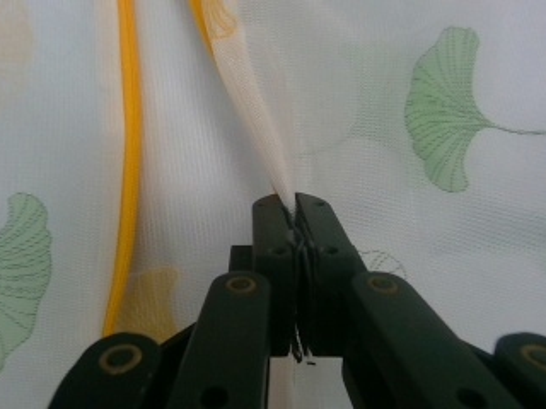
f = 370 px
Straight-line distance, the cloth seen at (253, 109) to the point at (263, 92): 1.0 centimetres.
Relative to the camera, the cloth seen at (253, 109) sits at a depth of 11.0 centimetres.
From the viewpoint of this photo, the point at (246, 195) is 12.1 centimetres away.
